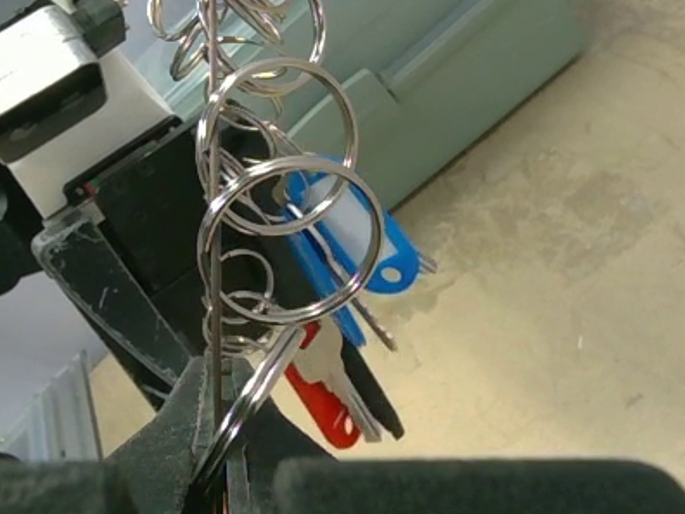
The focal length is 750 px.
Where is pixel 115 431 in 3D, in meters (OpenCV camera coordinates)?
(-0.230, 0.176, 0.743)

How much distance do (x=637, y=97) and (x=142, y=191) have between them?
463 mm

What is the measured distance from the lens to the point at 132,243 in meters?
0.26

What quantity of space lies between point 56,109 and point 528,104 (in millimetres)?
519

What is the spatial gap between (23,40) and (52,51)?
11 mm

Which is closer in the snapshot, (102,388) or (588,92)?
(588,92)

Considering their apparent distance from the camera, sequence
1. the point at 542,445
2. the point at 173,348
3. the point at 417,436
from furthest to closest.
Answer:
the point at 417,436 → the point at 542,445 → the point at 173,348

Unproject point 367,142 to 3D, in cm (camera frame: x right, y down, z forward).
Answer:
(1.9, -9.4, 62.0)

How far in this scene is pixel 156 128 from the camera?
10.00 inches

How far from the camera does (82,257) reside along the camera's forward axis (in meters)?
0.24

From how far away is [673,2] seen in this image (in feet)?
2.10

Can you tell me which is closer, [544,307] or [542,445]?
[542,445]

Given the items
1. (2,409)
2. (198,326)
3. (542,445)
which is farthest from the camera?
(2,409)

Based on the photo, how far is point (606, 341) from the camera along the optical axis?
487 millimetres

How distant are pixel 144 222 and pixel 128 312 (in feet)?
0.11

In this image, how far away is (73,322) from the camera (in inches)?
33.68

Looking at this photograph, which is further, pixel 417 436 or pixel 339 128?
pixel 339 128

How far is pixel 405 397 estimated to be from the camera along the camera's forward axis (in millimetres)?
551

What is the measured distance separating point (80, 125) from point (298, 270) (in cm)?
8.9

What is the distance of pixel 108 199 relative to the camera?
24.6 cm

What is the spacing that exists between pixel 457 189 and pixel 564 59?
142 millimetres

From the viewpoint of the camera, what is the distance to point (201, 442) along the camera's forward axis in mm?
93

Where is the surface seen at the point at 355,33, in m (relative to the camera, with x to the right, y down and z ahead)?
(0.009, -0.175, 0.586)
